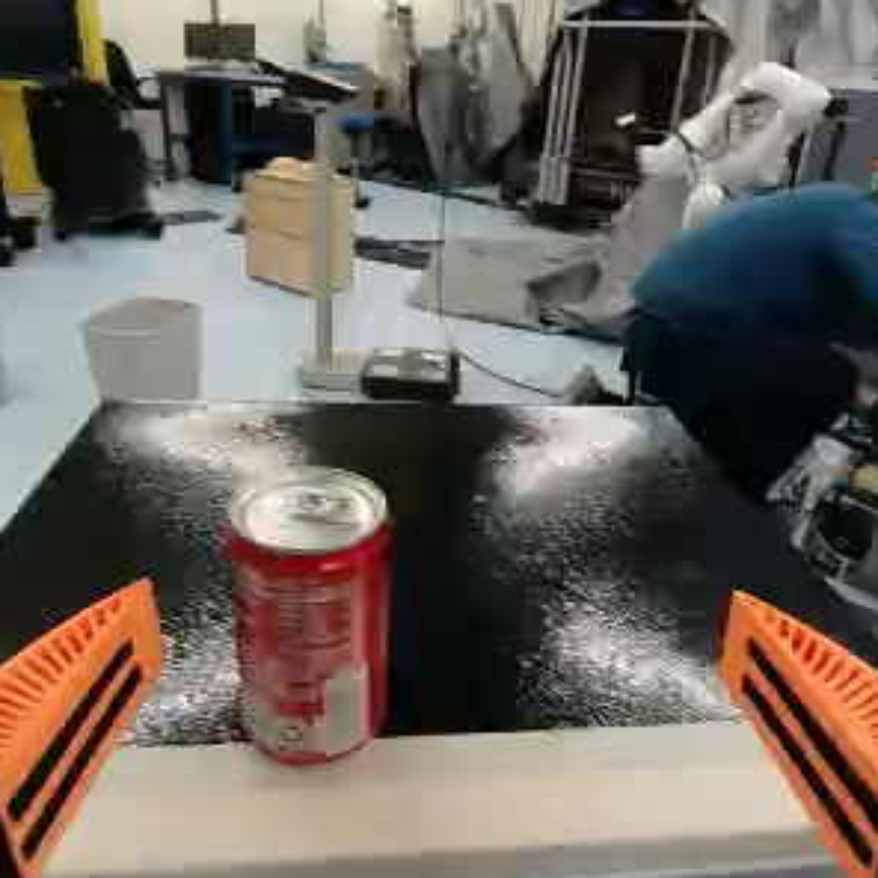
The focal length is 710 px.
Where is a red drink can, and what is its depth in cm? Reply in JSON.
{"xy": [312, 615], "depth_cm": 26.1}
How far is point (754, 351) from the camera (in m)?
1.722
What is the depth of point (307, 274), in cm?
364.3
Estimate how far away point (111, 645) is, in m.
0.154
